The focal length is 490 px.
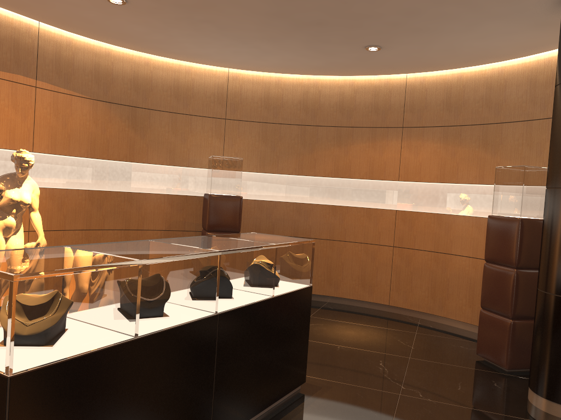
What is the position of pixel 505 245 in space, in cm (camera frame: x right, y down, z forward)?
(219, 35, 473)

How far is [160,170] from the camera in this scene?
680 cm

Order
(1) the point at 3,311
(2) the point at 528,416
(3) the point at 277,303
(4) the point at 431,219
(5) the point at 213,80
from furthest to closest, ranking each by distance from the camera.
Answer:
(5) the point at 213,80 → (4) the point at 431,219 → (2) the point at 528,416 → (3) the point at 277,303 → (1) the point at 3,311

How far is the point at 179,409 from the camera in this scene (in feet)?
8.56

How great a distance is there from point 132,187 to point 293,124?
2.47 meters

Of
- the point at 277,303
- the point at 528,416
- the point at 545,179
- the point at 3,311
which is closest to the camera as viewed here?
the point at 3,311

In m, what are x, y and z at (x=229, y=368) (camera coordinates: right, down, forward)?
(-0.31, 0.98, 3.00)

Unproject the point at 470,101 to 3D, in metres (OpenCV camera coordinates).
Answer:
(2.40, -1.38, 6.15)

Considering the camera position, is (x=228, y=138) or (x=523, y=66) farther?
(x=228, y=138)

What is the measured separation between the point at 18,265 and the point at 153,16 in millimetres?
3803

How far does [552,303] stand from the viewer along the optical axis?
3.81 meters

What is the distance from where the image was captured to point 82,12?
505 cm

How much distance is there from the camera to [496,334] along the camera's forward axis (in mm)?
4780

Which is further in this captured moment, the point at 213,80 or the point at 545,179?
the point at 213,80

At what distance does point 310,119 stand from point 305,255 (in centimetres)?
378

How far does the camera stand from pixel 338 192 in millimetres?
7112

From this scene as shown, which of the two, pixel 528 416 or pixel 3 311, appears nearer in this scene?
pixel 3 311

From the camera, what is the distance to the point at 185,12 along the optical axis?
4.83m

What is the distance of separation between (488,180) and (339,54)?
2.39m

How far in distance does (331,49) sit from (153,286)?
13.9 feet

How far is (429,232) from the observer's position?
21.3 ft

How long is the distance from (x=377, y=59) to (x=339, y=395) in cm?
405

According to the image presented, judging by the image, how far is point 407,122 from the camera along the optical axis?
21.9 feet
